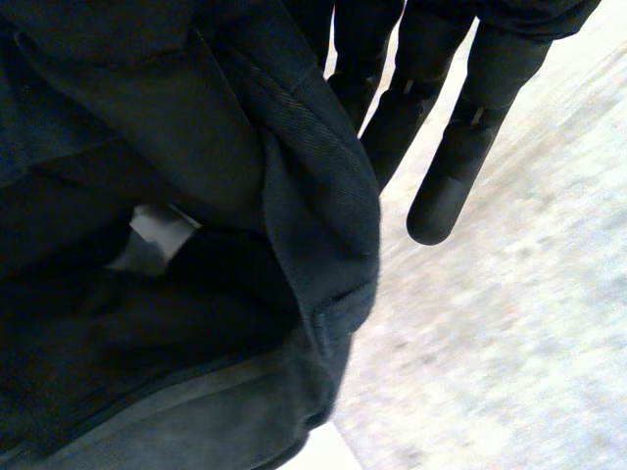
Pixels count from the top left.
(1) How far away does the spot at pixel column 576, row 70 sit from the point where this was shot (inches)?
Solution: ~20.2 in
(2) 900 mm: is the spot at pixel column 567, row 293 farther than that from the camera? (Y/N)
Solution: N
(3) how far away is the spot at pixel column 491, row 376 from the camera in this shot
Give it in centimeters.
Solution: ~47.3 cm
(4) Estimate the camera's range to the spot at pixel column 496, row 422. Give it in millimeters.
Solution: ~458 mm
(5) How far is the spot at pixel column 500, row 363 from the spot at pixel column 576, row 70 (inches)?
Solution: ~15.8 in
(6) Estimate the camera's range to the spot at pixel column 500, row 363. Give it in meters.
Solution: ~0.472 m
